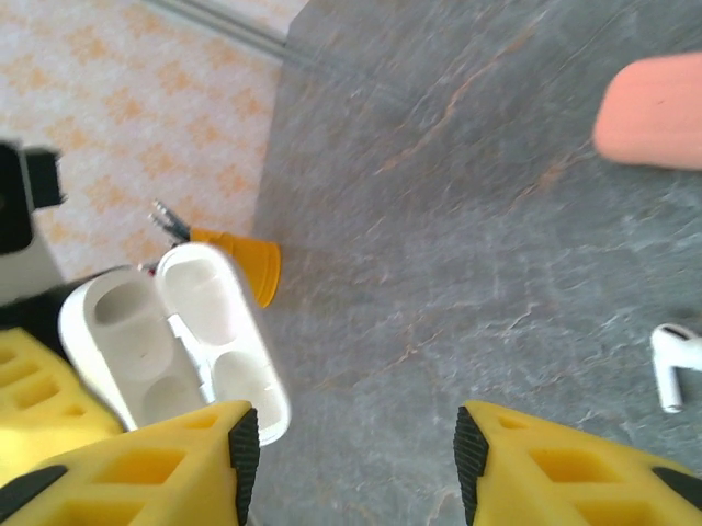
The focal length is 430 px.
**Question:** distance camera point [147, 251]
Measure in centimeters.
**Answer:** 69.1cm

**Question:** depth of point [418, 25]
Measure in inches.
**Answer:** 14.8in

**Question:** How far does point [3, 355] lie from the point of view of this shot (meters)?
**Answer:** 0.128m

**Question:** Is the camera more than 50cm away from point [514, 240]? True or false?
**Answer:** false

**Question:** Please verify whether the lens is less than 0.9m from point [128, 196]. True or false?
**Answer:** true

